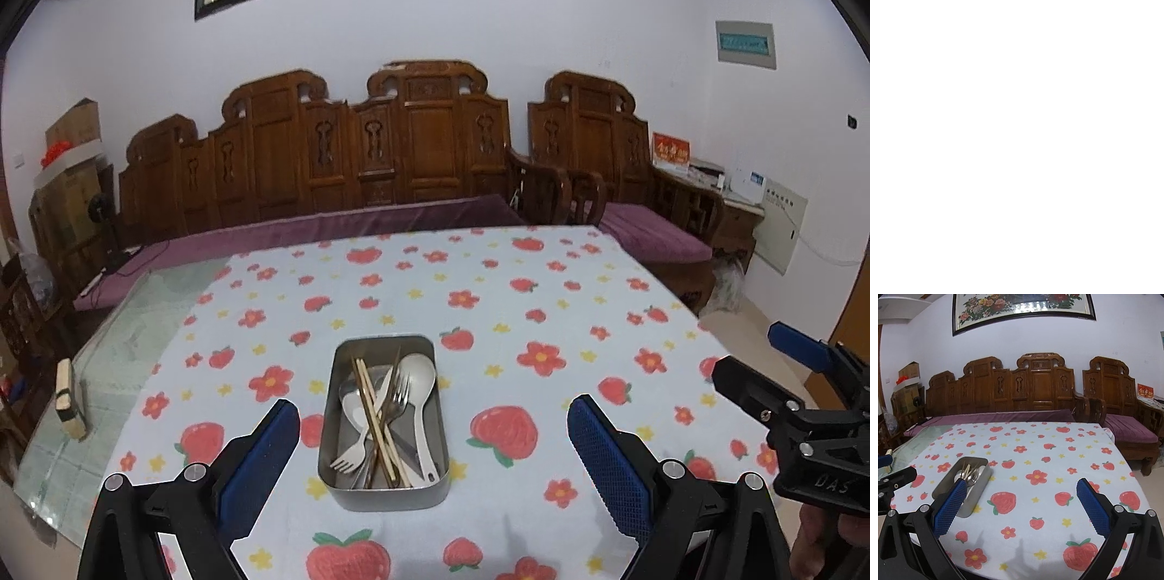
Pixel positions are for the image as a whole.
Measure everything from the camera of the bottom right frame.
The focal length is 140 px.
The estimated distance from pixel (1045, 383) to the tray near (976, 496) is 1316mm.
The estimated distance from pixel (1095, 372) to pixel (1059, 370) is 405mm.
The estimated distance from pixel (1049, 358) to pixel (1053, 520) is 1452mm.
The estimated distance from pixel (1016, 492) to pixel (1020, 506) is 55mm.
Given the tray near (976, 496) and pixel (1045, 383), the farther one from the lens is pixel (1045, 383).
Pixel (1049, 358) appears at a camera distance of 1257mm.
